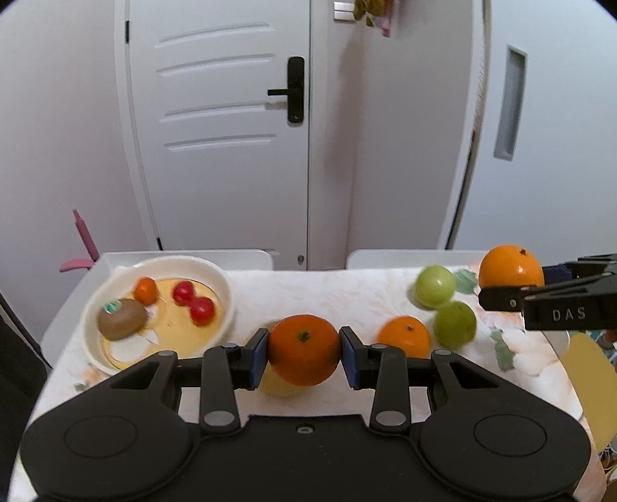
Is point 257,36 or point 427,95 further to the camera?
point 257,36

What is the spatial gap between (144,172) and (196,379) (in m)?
1.35

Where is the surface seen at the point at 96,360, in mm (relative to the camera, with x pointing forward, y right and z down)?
(223, -217, 109)

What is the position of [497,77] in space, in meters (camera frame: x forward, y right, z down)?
(0.318, 0.291, -0.272)

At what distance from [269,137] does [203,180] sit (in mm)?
353

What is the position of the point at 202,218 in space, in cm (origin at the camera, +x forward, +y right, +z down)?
(131.2, -50.3, -16.0)

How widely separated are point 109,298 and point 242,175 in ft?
3.19

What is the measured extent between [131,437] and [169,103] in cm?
128.6

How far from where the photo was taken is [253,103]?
3.420 feet

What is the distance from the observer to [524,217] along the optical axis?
0.46 meters

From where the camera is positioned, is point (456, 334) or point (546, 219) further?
point (546, 219)

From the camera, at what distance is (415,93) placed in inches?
20.50

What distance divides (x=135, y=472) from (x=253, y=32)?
1237 mm

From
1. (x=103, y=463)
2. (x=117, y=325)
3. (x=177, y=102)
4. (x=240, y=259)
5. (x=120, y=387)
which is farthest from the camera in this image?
(x=177, y=102)

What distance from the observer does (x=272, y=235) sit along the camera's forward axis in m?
1.39

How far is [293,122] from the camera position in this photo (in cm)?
108.4

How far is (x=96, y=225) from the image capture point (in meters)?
0.90

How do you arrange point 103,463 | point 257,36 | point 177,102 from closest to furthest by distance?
point 103,463, point 257,36, point 177,102

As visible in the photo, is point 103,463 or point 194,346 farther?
point 194,346

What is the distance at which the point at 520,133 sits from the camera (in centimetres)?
36.7

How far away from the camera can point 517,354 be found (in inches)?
10.91

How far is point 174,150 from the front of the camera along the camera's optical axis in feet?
3.67

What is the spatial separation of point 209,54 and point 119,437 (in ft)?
4.09
